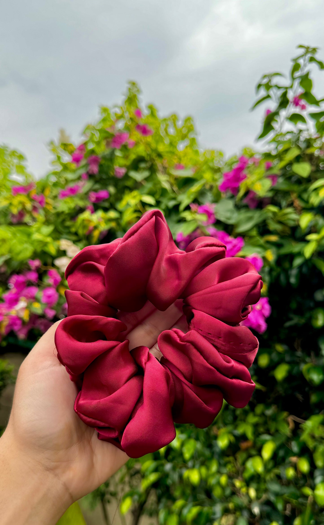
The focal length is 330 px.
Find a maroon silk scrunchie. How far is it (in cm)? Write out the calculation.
Location: (185, 359)
Opposite edges: (131, 456), (160, 212)
Span in the image = √((160 - 131)² + (456 - 212)²) = 246 px
True span ≈ 12.3 cm
Distance = focal length × true span / span in the image = 330 × 12.3 / 246 = 16.5 cm
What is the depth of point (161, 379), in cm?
15.7
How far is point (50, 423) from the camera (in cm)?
18.4
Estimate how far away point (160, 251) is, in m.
0.170
